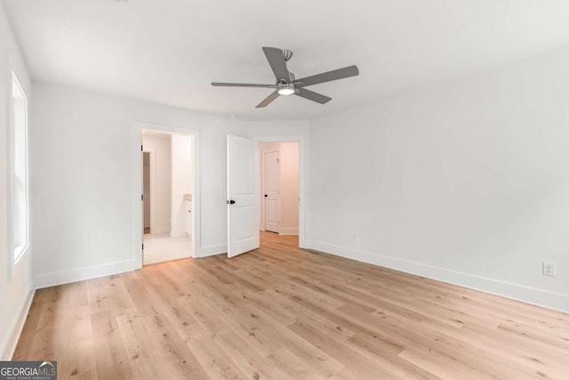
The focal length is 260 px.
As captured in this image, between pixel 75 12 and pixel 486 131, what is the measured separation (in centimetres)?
396

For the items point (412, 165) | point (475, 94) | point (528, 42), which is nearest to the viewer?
point (528, 42)

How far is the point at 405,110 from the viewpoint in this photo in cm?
359

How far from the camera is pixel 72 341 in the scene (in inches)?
79.5

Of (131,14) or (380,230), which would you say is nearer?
(131,14)

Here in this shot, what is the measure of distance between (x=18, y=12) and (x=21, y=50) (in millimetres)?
717

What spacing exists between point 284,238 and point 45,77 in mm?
4719

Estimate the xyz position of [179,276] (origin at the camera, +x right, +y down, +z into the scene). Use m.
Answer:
(-1.42, 1.16, 3.48)

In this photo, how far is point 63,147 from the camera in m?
3.25

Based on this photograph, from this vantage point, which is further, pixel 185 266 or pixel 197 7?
pixel 185 266

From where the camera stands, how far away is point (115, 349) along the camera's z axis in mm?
1926

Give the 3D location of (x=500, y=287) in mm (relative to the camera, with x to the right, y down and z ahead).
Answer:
(2366, 1059, 2826)

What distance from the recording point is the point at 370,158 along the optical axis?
4.04m

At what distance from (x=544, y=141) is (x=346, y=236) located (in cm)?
269

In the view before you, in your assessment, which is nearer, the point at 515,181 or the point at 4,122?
the point at 4,122

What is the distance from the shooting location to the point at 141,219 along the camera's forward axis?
151 inches

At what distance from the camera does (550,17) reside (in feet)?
6.49

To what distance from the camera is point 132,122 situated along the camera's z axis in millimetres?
3711

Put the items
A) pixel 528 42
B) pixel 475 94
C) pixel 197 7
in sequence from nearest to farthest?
pixel 197 7, pixel 528 42, pixel 475 94

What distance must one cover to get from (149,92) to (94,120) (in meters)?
0.84

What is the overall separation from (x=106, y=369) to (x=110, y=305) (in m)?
1.10

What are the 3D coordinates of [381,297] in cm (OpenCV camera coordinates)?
(105, 117, 280)

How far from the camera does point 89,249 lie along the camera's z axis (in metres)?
3.42
